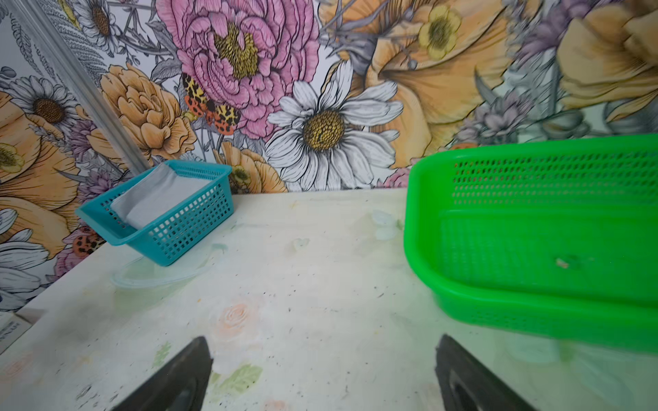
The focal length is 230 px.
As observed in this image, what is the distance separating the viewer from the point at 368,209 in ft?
1.543

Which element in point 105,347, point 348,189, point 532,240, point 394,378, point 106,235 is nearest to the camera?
point 394,378

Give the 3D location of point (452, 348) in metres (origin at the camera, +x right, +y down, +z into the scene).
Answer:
(0.045, 0.042, 0.079)

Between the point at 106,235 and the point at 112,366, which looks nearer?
the point at 112,366

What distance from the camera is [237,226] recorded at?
53.5cm

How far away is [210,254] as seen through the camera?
48.2 cm

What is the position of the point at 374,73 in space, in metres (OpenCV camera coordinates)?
(0.094, -0.246, 0.419)

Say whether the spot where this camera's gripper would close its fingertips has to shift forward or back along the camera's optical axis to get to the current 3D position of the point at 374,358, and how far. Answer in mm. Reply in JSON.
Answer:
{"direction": "forward", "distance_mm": 171}

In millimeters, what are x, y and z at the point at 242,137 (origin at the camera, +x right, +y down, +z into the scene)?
(-207, -192, 591)

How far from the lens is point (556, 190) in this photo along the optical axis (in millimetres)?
341

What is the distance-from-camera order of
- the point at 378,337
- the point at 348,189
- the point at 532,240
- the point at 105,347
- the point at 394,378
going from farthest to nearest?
the point at 348,189 → the point at 105,347 → the point at 532,240 → the point at 378,337 → the point at 394,378

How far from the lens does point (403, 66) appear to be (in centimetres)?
40.0

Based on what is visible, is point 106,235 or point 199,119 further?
point 199,119

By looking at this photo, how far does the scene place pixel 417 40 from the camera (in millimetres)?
373

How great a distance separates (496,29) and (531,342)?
39.6cm

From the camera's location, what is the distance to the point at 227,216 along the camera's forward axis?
57.0 cm

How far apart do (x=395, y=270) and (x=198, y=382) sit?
307mm

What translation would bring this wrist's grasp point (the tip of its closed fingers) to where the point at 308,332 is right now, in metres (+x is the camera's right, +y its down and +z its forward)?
(-0.017, 0.092, 0.212)

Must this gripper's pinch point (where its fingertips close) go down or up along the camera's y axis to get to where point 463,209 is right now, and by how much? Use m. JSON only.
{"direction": "up", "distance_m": 0.063}

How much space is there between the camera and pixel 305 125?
0.519 m

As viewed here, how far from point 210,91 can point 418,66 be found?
455 millimetres

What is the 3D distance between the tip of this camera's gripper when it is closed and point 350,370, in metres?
0.204

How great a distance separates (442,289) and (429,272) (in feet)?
0.060

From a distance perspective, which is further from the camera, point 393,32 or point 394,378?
point 393,32

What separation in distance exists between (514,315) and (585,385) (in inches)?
3.27

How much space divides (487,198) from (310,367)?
360 millimetres

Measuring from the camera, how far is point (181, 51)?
0.505 m
